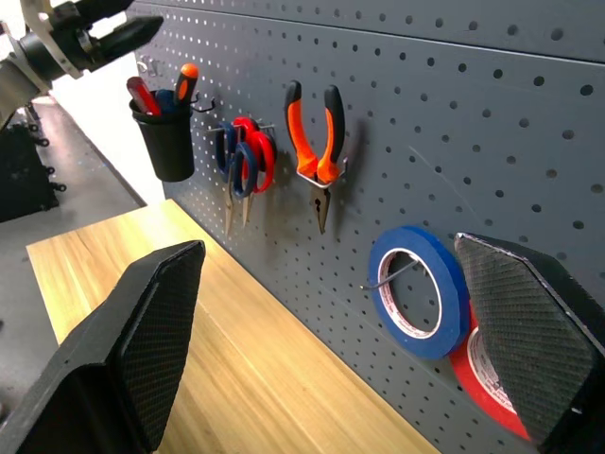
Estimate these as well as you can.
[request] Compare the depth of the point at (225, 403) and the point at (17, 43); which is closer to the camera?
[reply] point at (17, 43)
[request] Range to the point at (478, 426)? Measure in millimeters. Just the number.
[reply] 335
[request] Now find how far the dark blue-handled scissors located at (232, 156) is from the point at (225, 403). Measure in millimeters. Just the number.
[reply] 293
